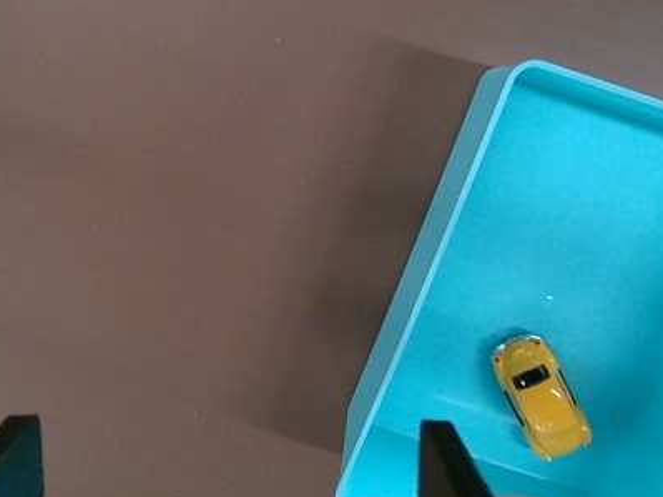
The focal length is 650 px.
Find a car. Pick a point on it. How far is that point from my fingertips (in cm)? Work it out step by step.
Where the fingertips would meet: at (235, 434), depth ~ 16.4 cm
Car: at (540, 398), depth ~ 47.7 cm
Forward = object depth - fingertip depth = 47.7 - 16.4 = 31.3 cm
Right of the fingertips ~ 20.7 cm
Down from the fingertips ~ 8.8 cm
Distance = sqrt(forward**2 + right**2 + down**2) = sqrt(31.3**2 + 20.7**2 + 8.8**2) = 38.5 cm
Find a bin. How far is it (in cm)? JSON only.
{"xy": [424, 281], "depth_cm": 39.4}
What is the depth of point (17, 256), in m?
0.518
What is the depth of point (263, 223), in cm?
49.5
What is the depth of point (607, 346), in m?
0.499
